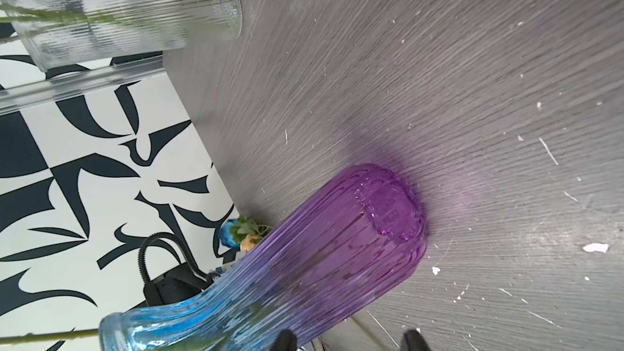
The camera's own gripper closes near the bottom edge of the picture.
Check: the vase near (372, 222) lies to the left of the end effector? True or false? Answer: false
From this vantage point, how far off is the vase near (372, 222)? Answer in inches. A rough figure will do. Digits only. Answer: 10
